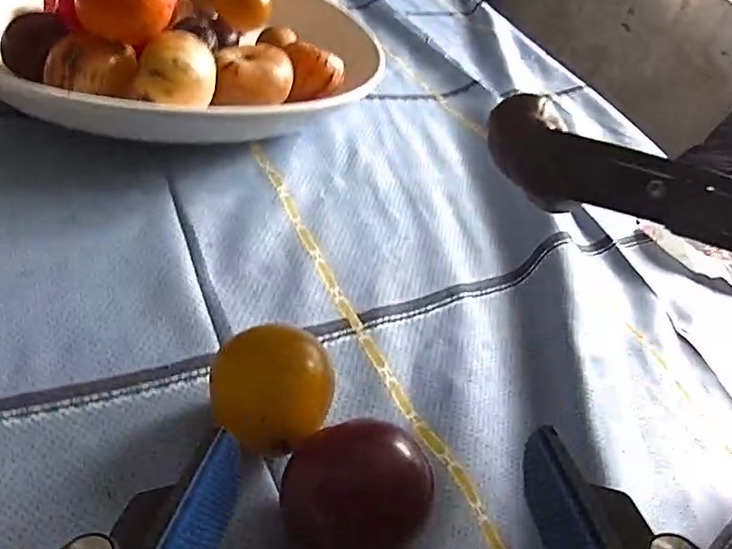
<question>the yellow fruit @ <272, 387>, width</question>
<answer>0.036 m</answer>
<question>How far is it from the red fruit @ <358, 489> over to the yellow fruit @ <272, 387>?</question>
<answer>0.037 m</answer>
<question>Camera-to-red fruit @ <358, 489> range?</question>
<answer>0.131 m</answer>
